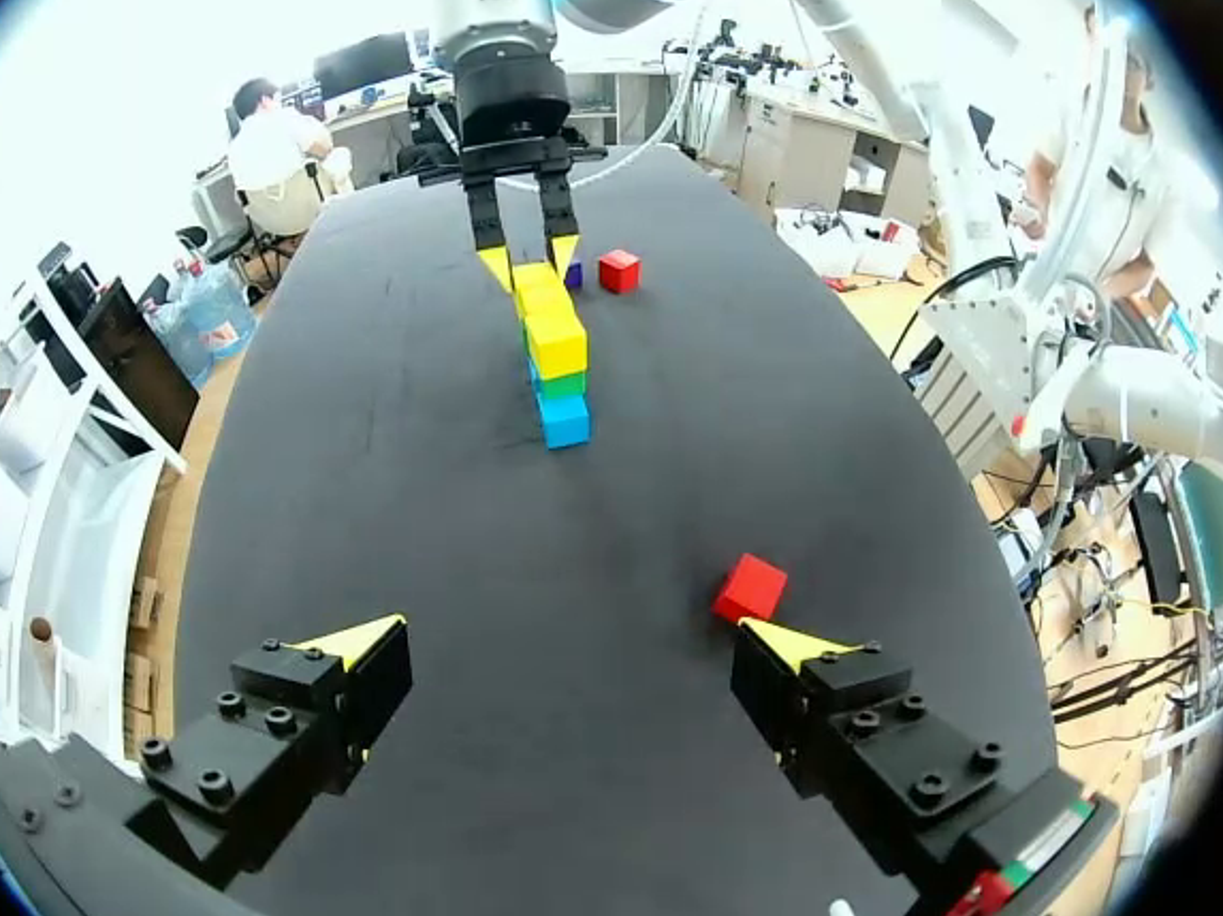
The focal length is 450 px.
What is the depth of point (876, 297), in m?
1.725
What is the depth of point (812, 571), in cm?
25.9
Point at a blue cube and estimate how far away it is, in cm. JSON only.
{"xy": [564, 417], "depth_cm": 30.1}
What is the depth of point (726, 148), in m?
1.999
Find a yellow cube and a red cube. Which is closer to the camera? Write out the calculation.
Yellow cube: at (556, 334), depth ≈ 26.0 cm
Red cube: at (750, 594), depth ≈ 22.7 cm
Compare the depths: 22.7 < 26.0
Closer to the camera: red cube
